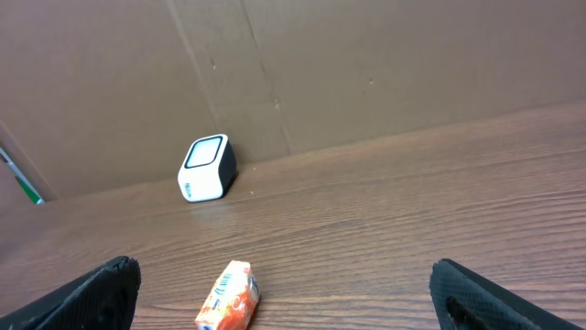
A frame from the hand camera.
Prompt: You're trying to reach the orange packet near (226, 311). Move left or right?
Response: left

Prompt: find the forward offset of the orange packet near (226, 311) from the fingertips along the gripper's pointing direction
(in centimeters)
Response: 11.9

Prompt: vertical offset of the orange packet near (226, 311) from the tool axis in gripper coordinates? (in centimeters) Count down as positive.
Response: 16.5

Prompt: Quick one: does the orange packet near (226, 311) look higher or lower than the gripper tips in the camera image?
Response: lower

